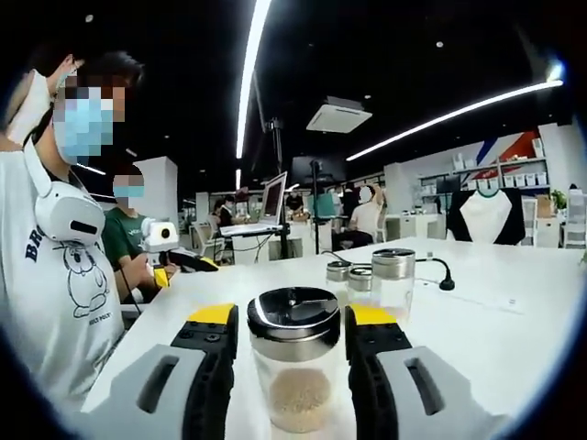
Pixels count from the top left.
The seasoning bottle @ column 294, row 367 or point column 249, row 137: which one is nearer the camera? The seasoning bottle @ column 294, row 367, I think.
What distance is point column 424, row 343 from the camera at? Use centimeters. The camera is 16.9 cm from point column 424, row 343.
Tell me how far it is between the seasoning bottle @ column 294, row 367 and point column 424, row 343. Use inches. My estimate is 8.3 in.
